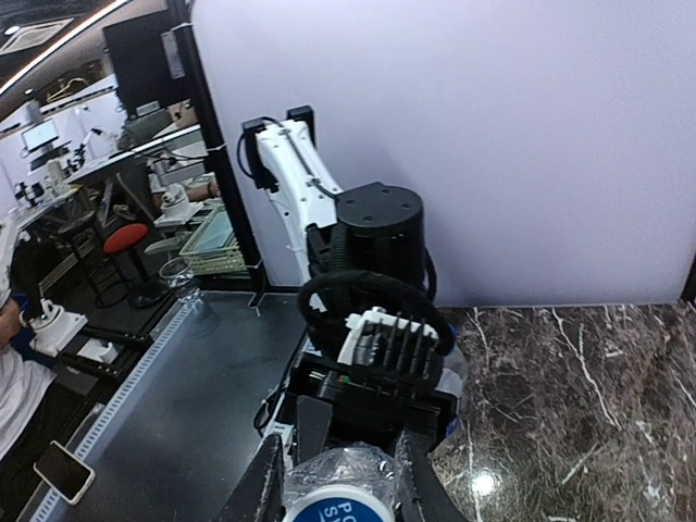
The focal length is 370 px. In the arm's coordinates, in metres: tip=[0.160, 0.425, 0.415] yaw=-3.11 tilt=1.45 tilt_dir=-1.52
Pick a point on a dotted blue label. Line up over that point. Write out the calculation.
Dotted blue label: pixel (339, 508)
Where the gripper would land: (343, 464)
Offset right in the image ~ 0.000 m
Offset up in the image ~ -0.015 m
Image right, in the arm's axes = (cos(yaw), sin(yaw)) = (cos(-3.11), sin(-3.11)) = (-1.000, -0.032)
Image up, in the arm's axes = (-sin(yaw), cos(yaw)) = (0.032, -1.000)
Move = offset right * image right + offset up * image up = 0.000 * (-1.000, -0.032) + (-0.015) * (0.032, -1.000) = (0.000, 0.015) m
Goal = tip + move = (0.160, 0.425) + (0.000, 0.015) = (0.160, 0.440) m
Length of the move = sqrt(0.000**2 + 0.015**2) = 0.015 m
Lined up to begin with (within 0.02 m)? 0.015 < 0.02, so yes
